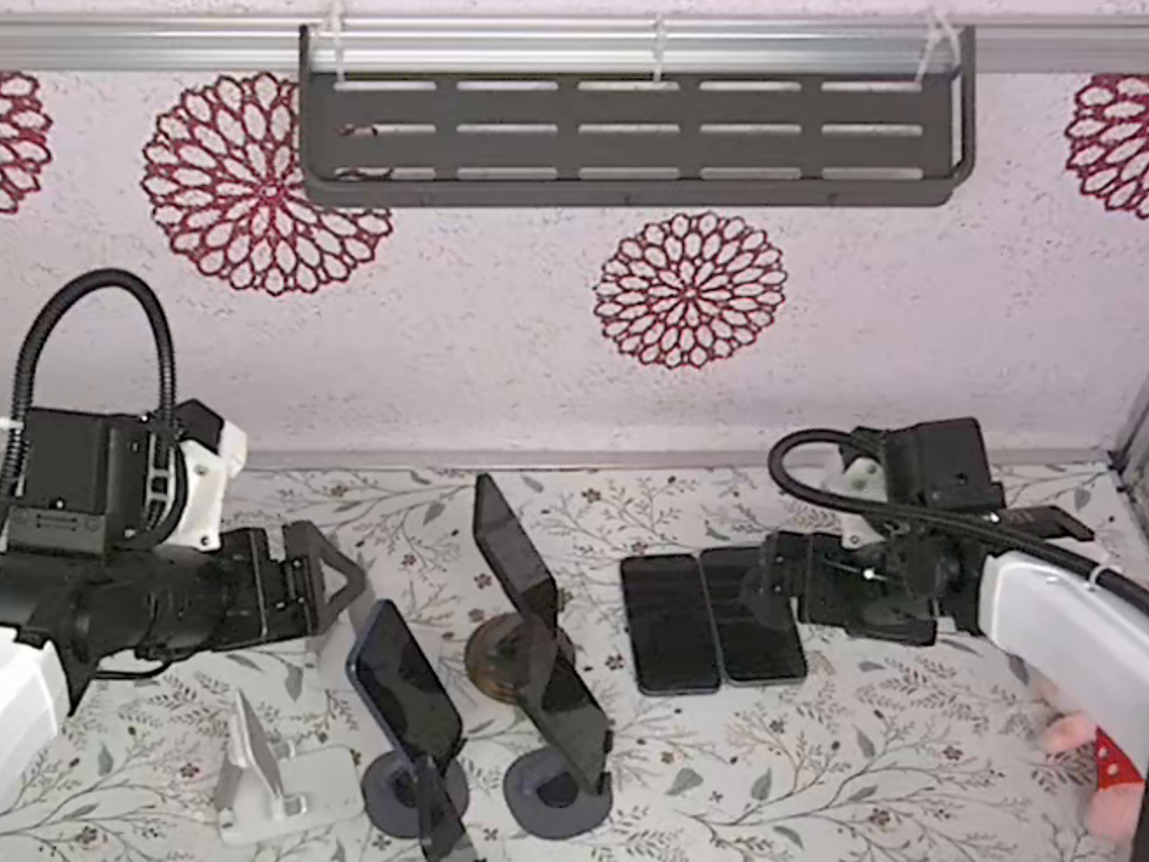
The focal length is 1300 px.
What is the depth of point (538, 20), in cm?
94.6
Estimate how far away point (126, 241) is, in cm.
109.6
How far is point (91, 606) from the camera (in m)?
0.598
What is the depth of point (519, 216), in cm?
110.2
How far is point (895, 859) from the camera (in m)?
0.977
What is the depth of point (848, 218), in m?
1.095
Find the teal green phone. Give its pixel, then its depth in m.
(672, 641), 1.100 m
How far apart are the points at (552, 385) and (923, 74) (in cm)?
42.1
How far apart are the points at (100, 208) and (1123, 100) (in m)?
0.820
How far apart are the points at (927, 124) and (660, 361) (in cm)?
32.8
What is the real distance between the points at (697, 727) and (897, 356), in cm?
42.0
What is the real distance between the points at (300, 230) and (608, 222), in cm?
26.1
